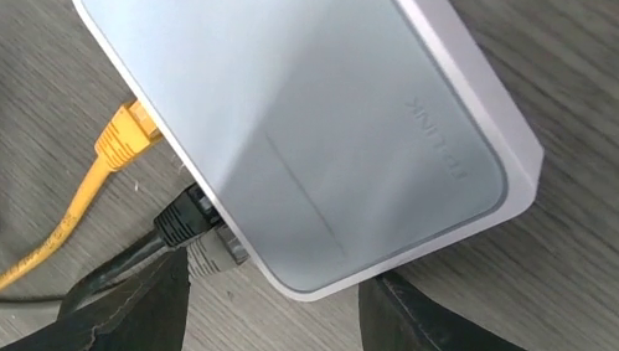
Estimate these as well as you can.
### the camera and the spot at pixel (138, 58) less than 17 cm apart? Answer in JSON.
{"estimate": true}

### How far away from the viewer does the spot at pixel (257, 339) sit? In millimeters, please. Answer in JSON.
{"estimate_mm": 182}

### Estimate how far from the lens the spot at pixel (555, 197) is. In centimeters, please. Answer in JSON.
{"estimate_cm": 12.3}

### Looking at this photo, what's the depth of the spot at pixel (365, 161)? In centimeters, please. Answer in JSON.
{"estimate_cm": 11.4}

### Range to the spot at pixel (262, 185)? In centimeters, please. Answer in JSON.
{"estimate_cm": 12.8}

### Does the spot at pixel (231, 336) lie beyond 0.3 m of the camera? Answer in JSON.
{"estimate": false}

